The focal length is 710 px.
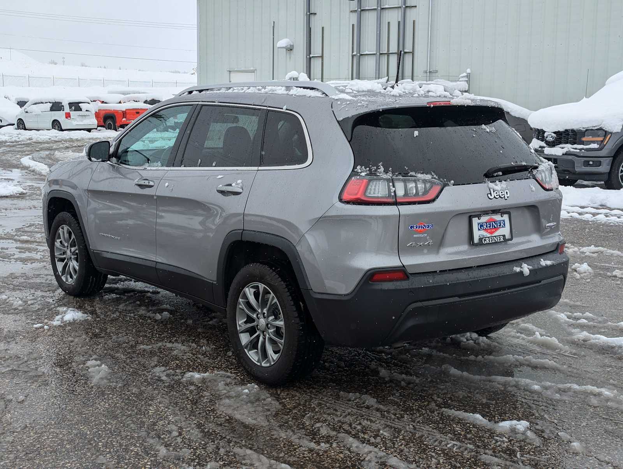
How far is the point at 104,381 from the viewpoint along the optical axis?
425 centimetres

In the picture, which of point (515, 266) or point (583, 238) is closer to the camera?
point (515, 266)

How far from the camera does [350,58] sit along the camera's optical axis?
21.6 metres

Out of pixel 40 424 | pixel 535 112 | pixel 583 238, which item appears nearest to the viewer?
pixel 40 424

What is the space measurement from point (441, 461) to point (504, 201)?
4.79ft

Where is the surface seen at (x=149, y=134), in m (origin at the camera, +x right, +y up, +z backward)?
(-1.24, 0.76, -5.40)

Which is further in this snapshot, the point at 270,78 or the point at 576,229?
the point at 270,78

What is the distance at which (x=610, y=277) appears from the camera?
22.3 feet

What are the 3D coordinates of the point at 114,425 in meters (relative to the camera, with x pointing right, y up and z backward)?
(-1.02, -0.99, -3.66)

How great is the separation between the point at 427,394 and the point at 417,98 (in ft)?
5.55

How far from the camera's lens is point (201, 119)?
4.87 metres

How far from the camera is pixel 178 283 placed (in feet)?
16.1

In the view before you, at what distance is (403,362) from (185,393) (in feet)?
4.66

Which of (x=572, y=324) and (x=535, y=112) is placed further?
(x=535, y=112)

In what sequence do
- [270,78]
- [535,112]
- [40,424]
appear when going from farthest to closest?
[270,78] > [535,112] > [40,424]

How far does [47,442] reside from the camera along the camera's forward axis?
3.47 metres

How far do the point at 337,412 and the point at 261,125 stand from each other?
179 centimetres

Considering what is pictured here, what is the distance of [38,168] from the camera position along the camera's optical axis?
17875mm

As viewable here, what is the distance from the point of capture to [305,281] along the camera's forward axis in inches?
151

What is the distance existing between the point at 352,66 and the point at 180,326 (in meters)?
17.2

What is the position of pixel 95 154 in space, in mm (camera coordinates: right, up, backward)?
(-1729, 641, -5680)

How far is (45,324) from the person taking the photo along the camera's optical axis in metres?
5.38

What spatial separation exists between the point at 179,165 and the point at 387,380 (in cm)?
203
